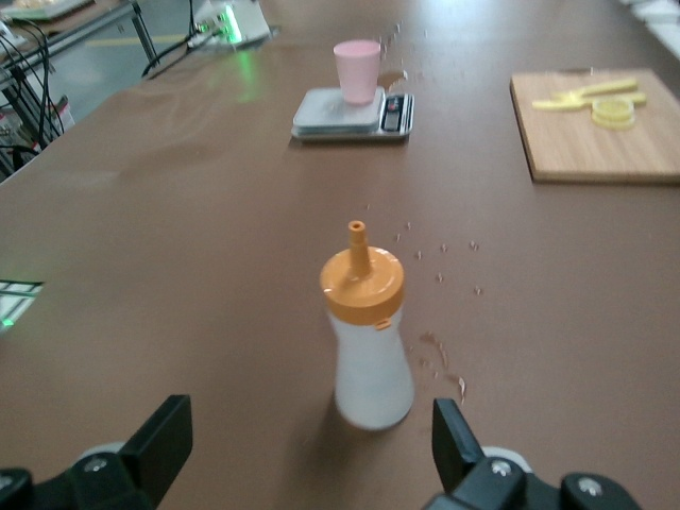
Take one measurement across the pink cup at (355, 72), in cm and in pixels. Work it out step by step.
True span: about 6.6 cm
Edge pixels: (338, 72), (378, 72)
Span in the image = 378 - 338 = 40 px
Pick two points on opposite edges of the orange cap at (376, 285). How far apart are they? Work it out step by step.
True span: about 5.3 cm
Edge pixels: (331, 259), (402, 301)
Span in the image = sqrt((402 - 331)^2 + (301 - 259)^2) = 82 px
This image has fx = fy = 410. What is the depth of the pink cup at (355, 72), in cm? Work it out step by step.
Depth = focal length * true span / span in the image = 410 * 6.6 / 40 = 67.7 cm
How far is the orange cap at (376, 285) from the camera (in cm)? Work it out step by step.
Depth = focal length * true span / span in the image = 410 * 5.3 / 82 = 26.5 cm
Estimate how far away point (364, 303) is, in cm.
24.5
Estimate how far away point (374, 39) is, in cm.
105.2
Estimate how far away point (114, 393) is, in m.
0.398
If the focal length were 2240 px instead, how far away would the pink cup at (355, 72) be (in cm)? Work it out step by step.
Depth = focal length * true span / span in the image = 2240 * 6.6 / 40 = 369.6 cm
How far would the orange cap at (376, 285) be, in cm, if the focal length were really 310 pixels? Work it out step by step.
Depth = focal length * true span / span in the image = 310 * 5.3 / 82 = 20.0 cm
